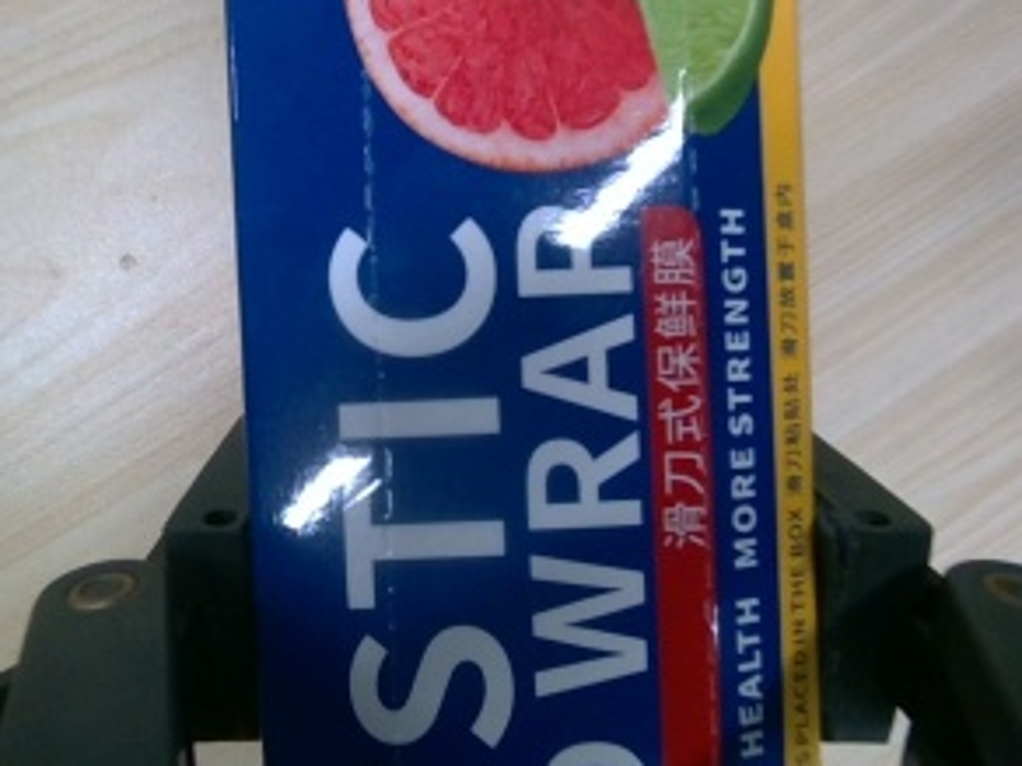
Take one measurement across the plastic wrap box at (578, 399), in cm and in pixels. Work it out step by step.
Actual size ≈ 5.2 cm
Endpoints: (248, 415), (811, 388)
Size in pixels = √((811 - 248)² + (415 - 388)²) = 564 px
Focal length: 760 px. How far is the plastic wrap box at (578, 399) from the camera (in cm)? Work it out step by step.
Distance = focal length × actual size / size in pixels = 760 × 5.2 / 564 = 7.0 cm
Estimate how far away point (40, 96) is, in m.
0.156
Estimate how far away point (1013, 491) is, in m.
0.214
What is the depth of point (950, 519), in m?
0.210
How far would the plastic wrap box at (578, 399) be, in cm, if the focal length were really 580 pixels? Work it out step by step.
Distance = focal length × actual size / size in pixels = 580 × 5.2 / 564 = 5.3 cm
